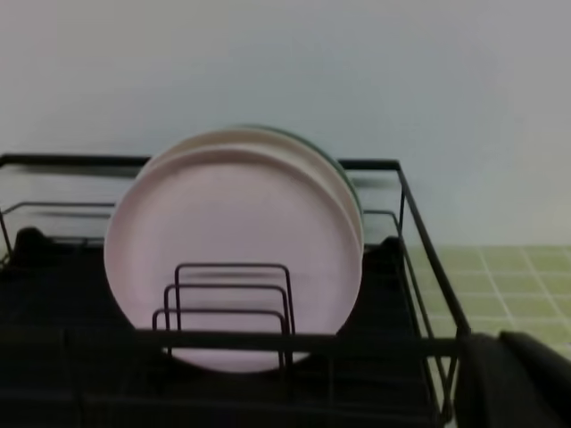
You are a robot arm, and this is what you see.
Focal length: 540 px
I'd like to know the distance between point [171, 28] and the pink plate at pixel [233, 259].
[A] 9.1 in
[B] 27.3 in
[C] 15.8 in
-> [A]
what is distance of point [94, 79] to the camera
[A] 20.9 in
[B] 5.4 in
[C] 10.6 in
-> [A]
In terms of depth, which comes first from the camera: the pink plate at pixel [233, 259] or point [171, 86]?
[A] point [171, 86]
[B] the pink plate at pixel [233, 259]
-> [B]
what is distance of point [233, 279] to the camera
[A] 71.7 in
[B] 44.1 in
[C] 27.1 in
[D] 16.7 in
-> [D]
